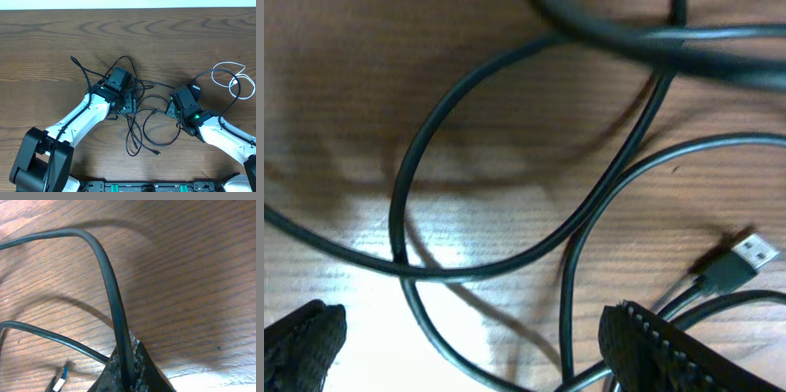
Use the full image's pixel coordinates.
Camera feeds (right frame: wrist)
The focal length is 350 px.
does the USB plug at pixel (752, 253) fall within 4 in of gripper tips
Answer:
no
